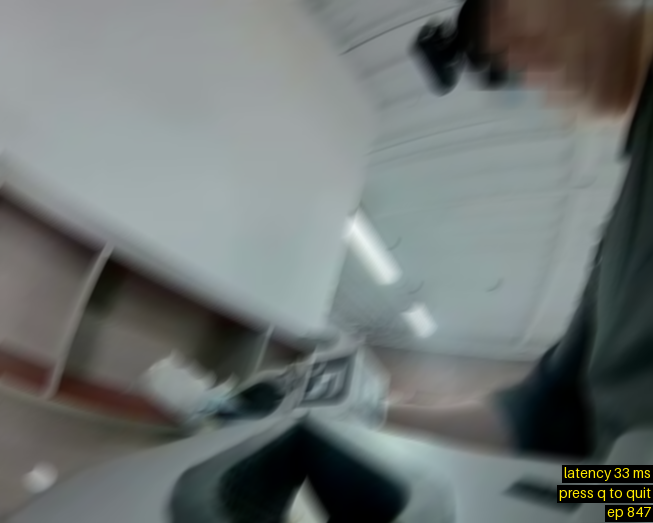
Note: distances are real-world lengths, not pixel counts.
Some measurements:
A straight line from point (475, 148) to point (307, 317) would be 147.5cm long.
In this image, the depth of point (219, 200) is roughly 49.2cm.
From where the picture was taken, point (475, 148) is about 133.3cm away.
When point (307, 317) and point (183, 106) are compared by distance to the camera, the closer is point (183, 106).
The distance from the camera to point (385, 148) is 155.4cm.
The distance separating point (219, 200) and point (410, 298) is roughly 338.3cm.
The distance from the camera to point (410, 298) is 344.5cm.
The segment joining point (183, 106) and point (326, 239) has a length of 55.9cm.
